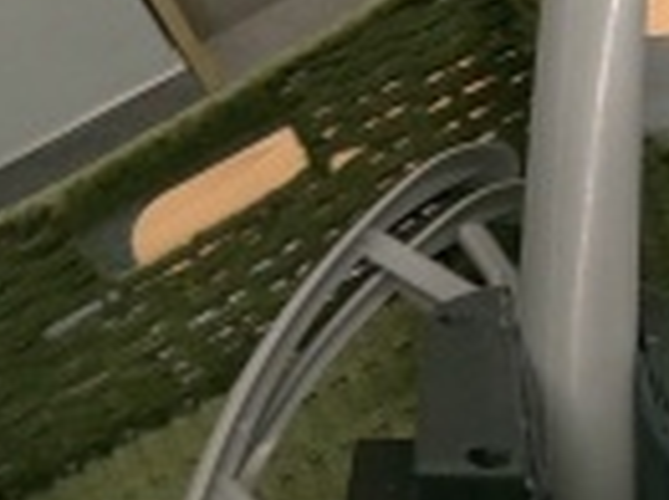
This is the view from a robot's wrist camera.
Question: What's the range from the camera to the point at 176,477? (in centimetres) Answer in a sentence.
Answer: The point at 176,477 appears at a camera distance of 40.3 cm.

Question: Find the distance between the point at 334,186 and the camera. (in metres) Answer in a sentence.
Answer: The point at 334,186 has a depth from the camera of 0.393 m.

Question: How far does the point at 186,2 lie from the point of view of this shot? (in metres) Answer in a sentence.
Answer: The camera is separated from the point at 186,2 by 1.766 m.

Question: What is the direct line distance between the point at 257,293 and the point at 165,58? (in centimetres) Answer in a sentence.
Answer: The point at 165,58 lies at a distance from the point at 257,293 of about 117.2 cm.

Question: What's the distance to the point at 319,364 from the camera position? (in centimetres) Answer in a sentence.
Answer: Seen from the camera, the point at 319,364 lies at a depth of 34.9 cm.

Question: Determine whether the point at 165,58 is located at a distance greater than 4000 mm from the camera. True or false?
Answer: false

